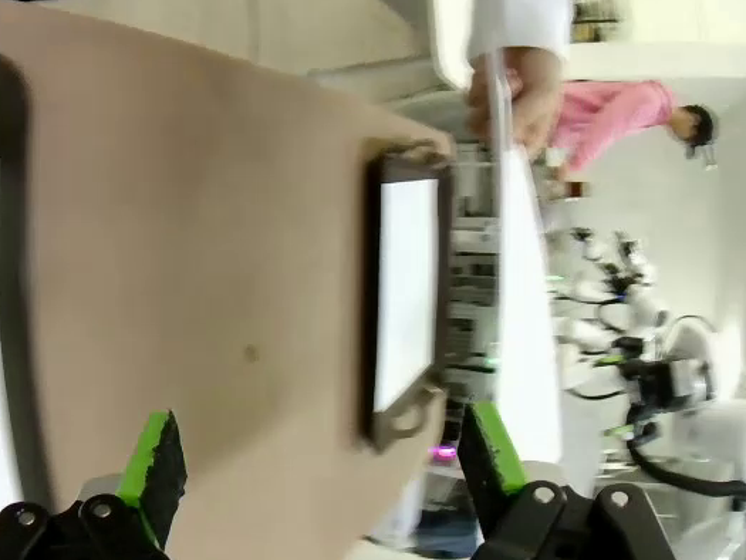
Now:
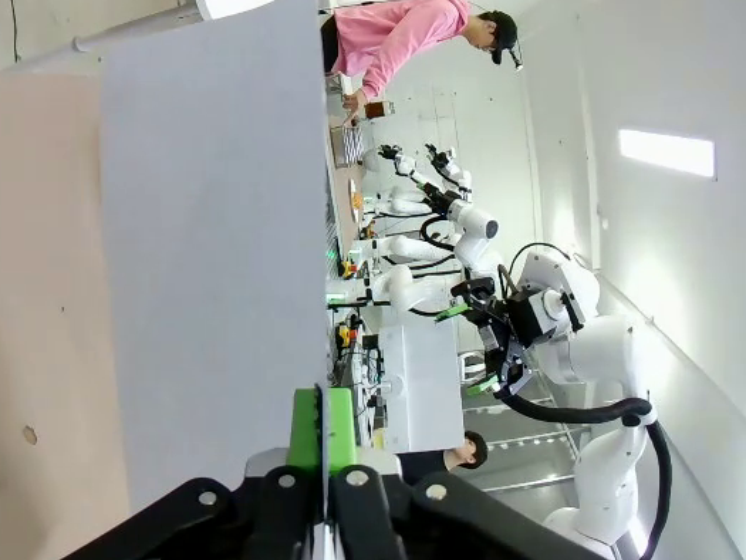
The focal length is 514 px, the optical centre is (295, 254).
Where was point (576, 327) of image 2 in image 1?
[708, 397]
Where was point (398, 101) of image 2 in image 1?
[597, 184]
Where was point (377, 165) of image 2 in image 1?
[567, 246]
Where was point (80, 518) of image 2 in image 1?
[264, 437]
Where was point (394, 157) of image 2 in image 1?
[584, 239]
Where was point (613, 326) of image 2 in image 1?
[743, 407]
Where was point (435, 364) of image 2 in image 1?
[580, 448]
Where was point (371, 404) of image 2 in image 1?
hidden
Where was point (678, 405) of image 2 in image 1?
out of view
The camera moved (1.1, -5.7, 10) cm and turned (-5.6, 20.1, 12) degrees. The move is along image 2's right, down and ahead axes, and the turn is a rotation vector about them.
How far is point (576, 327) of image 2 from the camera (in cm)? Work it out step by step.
Same point in image 1: (708, 397)
Lens distortion: too large to triangulate
Depth ≈ 59.2 cm
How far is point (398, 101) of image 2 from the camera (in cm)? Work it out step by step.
Same point in image 1: (597, 184)
Lens distortion: too large to triangulate
Depth ≈ 520.2 cm
